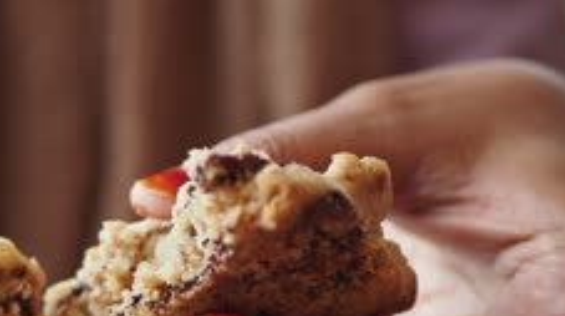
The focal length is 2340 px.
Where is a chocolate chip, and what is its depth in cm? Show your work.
Pixel: (227, 170)
Endpoints: (192, 177), (267, 160)
Apparent size = sqrt((267 - 192)**2 + (177 - 160)**2) = 77 px
Physical size ~ 1.5 cm
Distance from the camera = focal length * physical size / apparent size = 2340 * 1.5 / 77 = 45.6 cm
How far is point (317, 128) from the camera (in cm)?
52.0
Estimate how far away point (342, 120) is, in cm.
52.5
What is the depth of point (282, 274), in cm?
46.2
